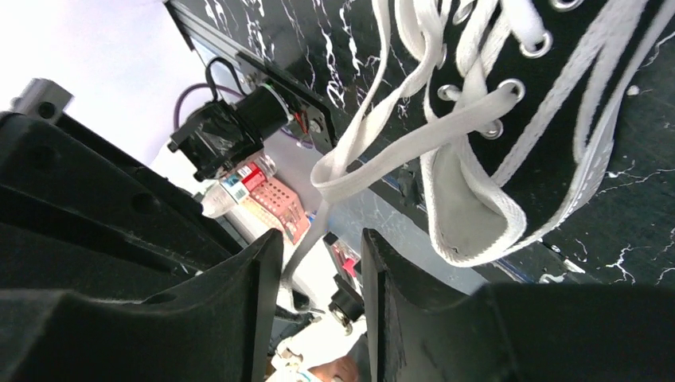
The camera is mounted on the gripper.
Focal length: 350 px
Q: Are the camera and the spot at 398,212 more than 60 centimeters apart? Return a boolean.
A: False
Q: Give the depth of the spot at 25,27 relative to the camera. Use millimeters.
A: The depth is 480 millimeters.
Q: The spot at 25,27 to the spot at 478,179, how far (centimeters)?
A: roughly 64.3 centimeters
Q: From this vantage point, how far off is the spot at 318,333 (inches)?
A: Estimated at 41.3 inches.
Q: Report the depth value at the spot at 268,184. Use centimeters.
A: Roughly 87.4 centimeters.
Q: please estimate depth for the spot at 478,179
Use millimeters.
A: I'd say 138 millimeters.
